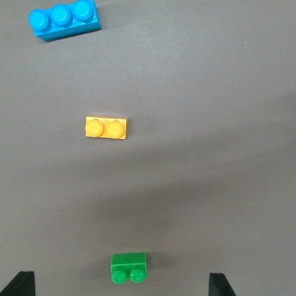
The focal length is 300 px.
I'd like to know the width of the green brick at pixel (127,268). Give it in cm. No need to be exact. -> 6
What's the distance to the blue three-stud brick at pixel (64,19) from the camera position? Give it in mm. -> 404
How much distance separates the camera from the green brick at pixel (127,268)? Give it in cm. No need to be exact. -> 51
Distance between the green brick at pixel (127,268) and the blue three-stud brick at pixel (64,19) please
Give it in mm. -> 405
